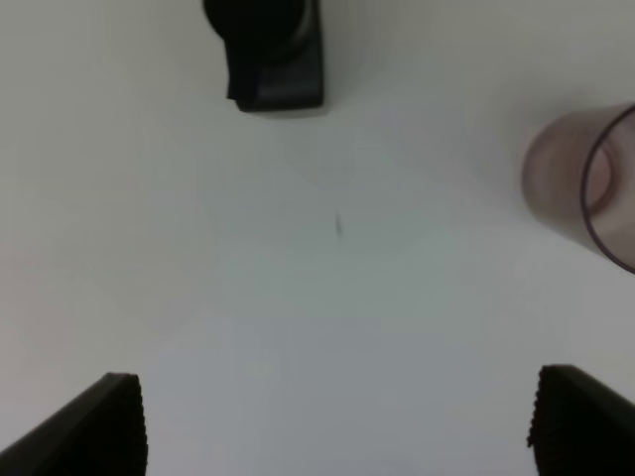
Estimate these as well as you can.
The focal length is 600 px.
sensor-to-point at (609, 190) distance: 319 millimeters
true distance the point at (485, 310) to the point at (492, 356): 27 millimeters
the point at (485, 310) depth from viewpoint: 340 millimeters
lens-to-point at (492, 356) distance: 344 millimeters
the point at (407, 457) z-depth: 356 millimeters
